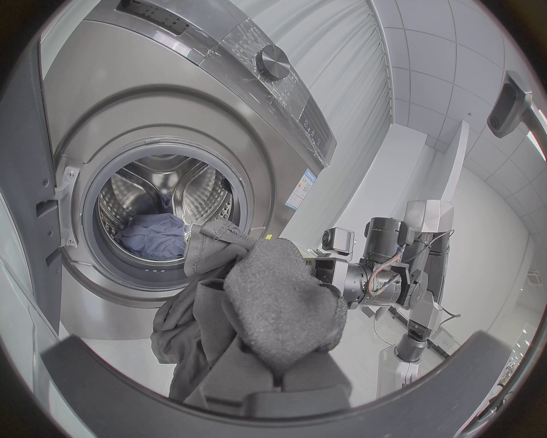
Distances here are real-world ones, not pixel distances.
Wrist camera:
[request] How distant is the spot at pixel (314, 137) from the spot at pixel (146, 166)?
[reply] 48.1 centimeters
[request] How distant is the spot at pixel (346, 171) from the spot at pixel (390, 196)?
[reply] 103.3 centimeters
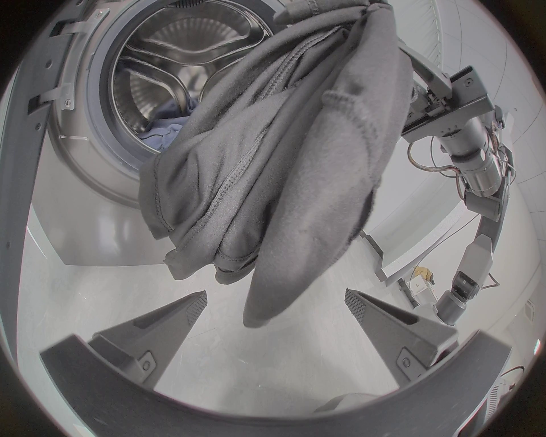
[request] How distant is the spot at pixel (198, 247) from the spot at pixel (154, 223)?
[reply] 5.7 centimeters
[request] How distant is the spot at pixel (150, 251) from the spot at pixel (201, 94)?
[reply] 44.7 centimeters
